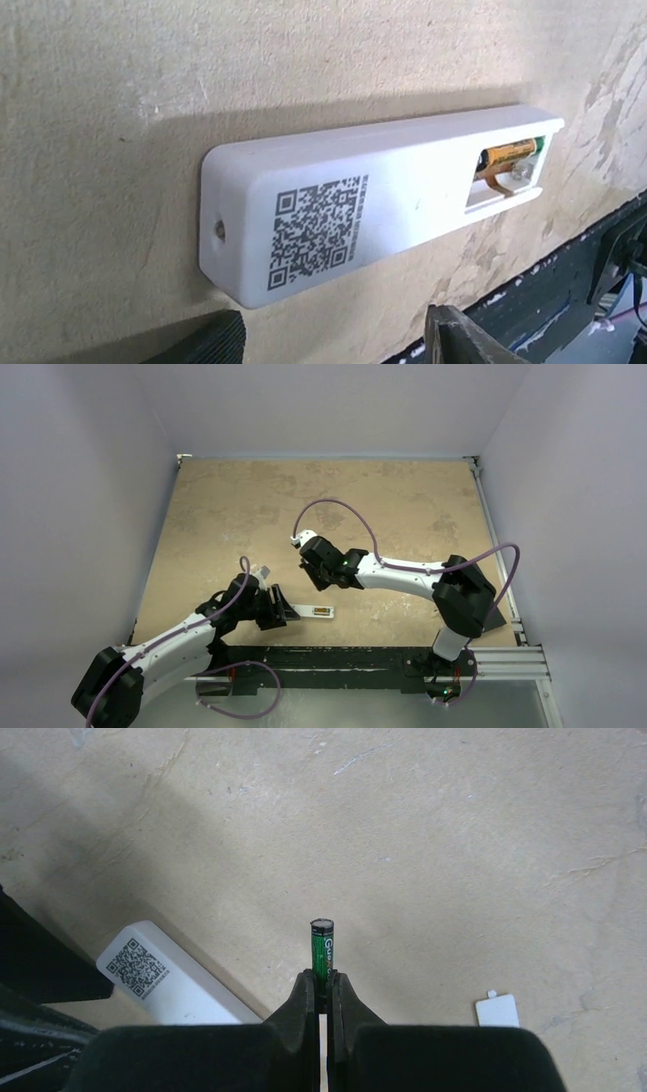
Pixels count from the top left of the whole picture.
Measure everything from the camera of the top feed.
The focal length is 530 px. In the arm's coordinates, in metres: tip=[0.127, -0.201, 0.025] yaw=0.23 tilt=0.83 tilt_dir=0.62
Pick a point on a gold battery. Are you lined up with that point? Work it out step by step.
Gold battery: pixel (509, 155)
Spot straight below the gripper: (295, 281)
Offset right in the image: about 0.084 m
Offset up in the image: about 0.022 m
Image right, in the arm's axes = (cos(yaw), sin(yaw)) = (cos(0.23), sin(0.23)) = (0.974, 0.228)
Image up, in the arm's axes = (-sin(yaw), cos(yaw)) = (-0.228, 0.974)
Move = offset right * image right + offset up * image up = 0.084 * (0.974, 0.228) + 0.022 * (-0.228, 0.974) = (0.077, 0.041) m
New position = tip + move = (0.127, -0.201) + (0.077, 0.041) = (0.204, -0.160) m
Length of the move = sqrt(0.077^2 + 0.041^2) = 0.087 m
Lined up (within 0.02 m)? 0.087 >= 0.02, so no
